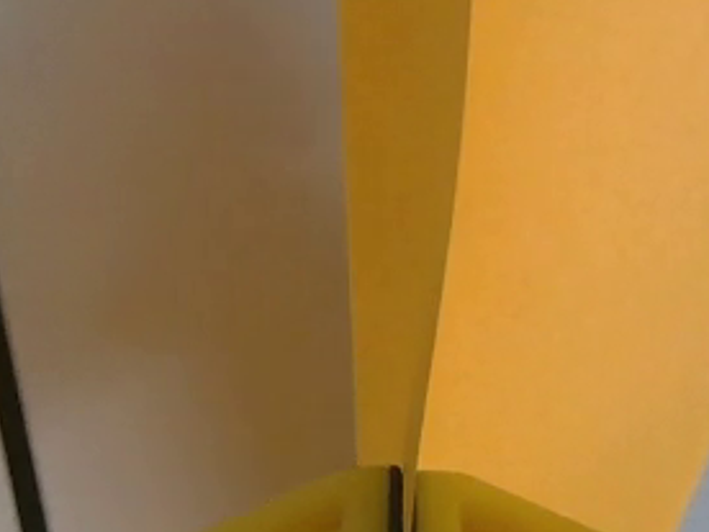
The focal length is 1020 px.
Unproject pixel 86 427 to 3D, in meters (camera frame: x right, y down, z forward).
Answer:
(-0.036, 0.021, 0.141)

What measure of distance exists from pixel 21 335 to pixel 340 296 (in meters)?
0.056

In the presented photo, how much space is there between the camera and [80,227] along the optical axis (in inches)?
5.49

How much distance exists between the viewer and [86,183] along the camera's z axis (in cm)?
14.0

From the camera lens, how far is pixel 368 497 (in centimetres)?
8.7

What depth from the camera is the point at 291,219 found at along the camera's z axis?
16.5 centimetres

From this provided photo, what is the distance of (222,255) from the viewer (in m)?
0.156

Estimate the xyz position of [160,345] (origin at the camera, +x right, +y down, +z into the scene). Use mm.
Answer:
(-28, 11, 148)

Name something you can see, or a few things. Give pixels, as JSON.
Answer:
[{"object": "paper", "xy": [622, 119]}]

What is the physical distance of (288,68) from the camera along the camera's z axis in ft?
0.539

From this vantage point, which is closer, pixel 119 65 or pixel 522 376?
pixel 522 376

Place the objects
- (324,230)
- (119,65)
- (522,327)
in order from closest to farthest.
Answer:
(522,327) → (119,65) → (324,230)

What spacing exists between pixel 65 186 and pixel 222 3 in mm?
39

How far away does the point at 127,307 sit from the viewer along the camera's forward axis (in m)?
0.145

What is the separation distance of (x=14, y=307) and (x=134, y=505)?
0.109 ft

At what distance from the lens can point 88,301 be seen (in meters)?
0.141

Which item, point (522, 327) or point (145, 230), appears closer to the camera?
point (522, 327)

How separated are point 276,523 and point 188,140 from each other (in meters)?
0.081
